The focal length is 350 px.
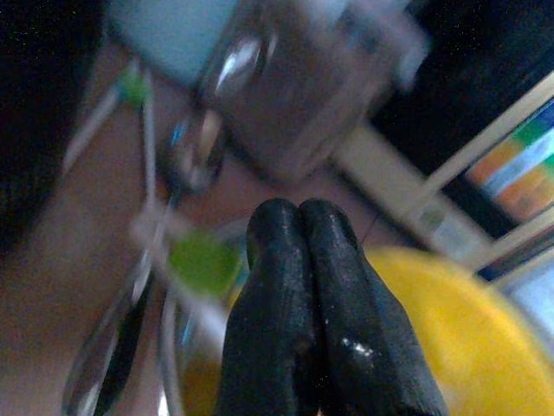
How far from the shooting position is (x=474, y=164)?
0.998 ft

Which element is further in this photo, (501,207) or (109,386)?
(501,207)

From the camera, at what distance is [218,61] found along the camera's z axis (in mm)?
266

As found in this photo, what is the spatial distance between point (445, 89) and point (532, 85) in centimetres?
6.1

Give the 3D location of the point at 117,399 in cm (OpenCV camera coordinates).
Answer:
(-6.0, 7.0, 12.8)

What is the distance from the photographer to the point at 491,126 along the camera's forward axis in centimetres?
28.9

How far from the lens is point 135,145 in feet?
0.730

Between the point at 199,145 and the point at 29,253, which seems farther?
the point at 199,145

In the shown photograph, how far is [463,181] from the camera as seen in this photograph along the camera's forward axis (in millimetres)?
314

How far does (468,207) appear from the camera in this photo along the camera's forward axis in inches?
12.60

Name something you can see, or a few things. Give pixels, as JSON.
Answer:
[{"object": "yellow cup", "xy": [450, 321]}]

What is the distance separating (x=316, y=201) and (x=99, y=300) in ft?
0.354

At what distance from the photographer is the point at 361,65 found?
0.226m

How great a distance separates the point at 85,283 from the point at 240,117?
0.540 ft

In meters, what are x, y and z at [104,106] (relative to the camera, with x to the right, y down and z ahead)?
(-0.114, -0.066, 0.227)

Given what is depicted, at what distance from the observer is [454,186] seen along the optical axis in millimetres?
318

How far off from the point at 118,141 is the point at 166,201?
5.0 centimetres

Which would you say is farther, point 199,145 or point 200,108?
point 200,108
